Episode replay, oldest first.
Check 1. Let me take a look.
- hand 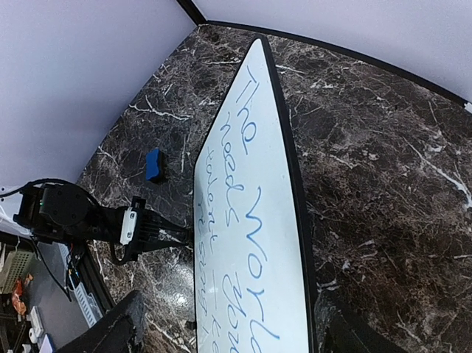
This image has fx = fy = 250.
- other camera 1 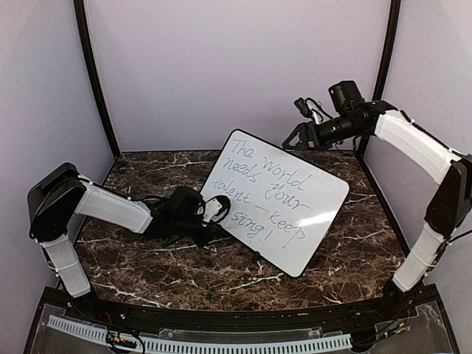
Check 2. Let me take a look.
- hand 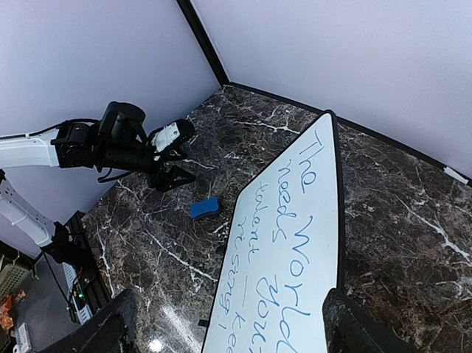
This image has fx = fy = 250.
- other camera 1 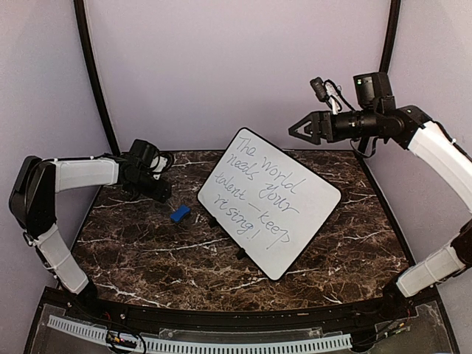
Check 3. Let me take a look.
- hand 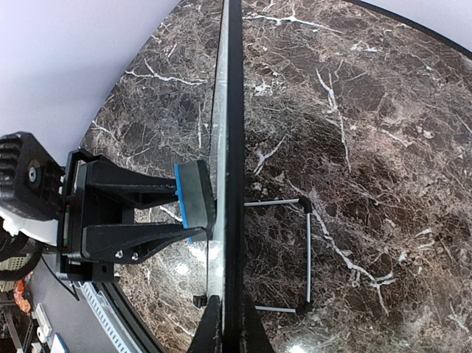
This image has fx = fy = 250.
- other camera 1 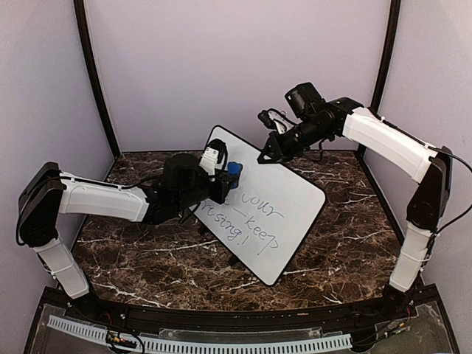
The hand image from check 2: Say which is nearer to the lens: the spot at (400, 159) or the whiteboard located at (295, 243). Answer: The whiteboard located at (295, 243)
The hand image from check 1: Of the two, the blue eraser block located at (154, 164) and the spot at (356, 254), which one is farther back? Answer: The blue eraser block located at (154, 164)
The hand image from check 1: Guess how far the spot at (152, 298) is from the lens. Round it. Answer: Around 43 centimeters
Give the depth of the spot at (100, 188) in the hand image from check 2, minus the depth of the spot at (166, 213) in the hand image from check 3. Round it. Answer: 37 centimeters
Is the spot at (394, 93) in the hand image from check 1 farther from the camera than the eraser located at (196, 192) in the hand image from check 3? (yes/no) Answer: Yes
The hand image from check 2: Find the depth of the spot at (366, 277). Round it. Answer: Around 36 centimeters
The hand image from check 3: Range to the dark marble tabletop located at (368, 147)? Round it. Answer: Around 30 centimeters
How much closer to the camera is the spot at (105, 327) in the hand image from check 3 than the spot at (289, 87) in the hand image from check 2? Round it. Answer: 24 centimeters
